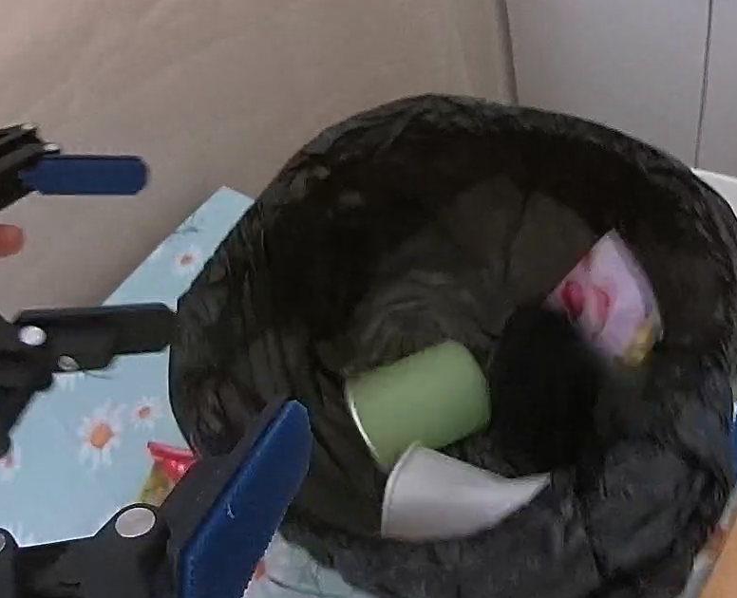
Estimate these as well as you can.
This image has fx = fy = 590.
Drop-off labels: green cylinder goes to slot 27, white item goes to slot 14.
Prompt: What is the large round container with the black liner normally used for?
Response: Holding rubbish

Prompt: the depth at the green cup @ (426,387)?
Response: around 35.4 centimetres

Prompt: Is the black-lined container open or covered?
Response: It is open at the top, with no lid over it.

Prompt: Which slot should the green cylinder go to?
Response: Slot 27

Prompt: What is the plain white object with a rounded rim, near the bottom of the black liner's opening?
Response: A white cup

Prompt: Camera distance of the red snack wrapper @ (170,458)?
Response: around 41.1 centimetres

